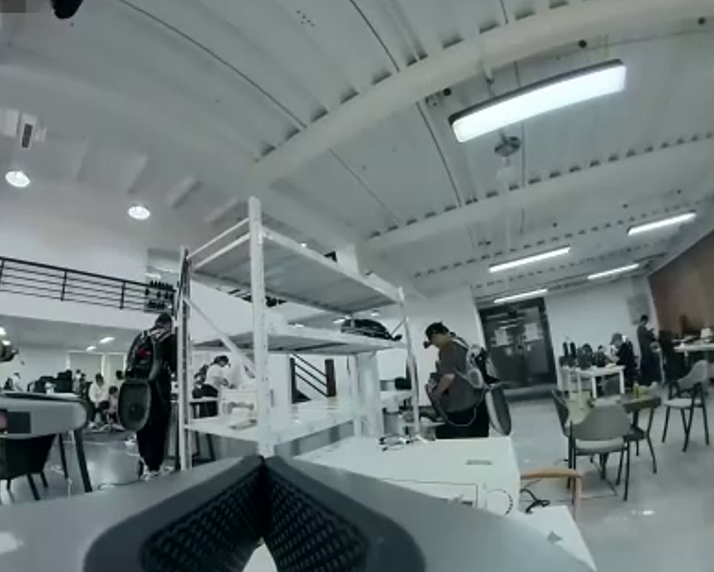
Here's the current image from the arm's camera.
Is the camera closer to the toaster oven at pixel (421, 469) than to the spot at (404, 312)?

Yes

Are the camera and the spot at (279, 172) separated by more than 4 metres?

No

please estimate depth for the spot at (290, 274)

1.68 metres

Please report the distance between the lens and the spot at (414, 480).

0.45 metres

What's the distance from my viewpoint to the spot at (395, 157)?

2.42 metres

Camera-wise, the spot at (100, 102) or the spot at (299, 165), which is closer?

The spot at (100, 102)

